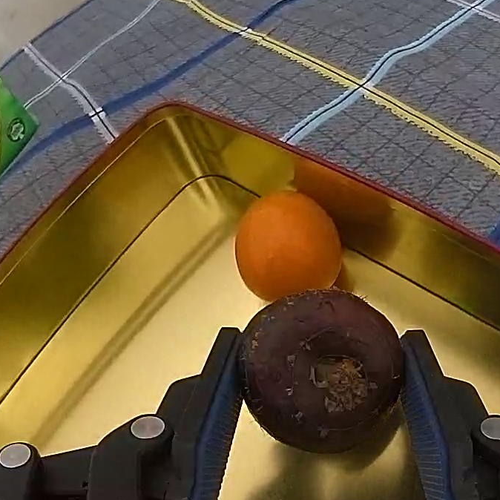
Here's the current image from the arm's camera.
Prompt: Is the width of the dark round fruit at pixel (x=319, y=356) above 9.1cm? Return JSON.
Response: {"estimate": false}

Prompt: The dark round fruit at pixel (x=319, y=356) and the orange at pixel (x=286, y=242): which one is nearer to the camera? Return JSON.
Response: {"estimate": "dark round fruit"}

